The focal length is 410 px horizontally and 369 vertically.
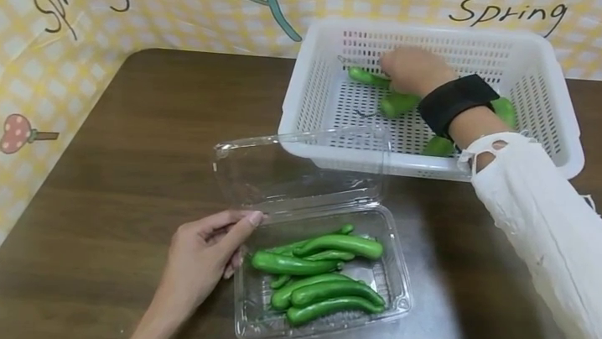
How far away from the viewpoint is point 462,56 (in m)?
0.585

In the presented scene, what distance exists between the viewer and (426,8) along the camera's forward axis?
1.720 feet

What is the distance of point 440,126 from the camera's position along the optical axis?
1.357ft

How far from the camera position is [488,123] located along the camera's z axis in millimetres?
376

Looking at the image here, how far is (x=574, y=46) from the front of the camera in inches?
21.67

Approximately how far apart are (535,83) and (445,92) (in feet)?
0.710

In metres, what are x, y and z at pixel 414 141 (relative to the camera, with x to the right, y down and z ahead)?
(0.165, -0.044, 0.575)

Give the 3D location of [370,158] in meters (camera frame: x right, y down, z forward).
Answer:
(0.075, -0.013, 0.431)

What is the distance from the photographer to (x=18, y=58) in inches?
20.36

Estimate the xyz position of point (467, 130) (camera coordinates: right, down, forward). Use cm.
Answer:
(16.6, -4.3, 38.8)

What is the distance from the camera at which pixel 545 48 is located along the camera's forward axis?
0.514 m

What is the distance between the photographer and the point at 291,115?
484 millimetres

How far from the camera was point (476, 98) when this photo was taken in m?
0.398

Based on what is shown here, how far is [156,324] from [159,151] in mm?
293

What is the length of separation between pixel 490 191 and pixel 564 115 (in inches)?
8.63

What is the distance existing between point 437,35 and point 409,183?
0.832 feet

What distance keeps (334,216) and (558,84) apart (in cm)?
34.1

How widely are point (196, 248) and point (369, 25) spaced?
0.409m
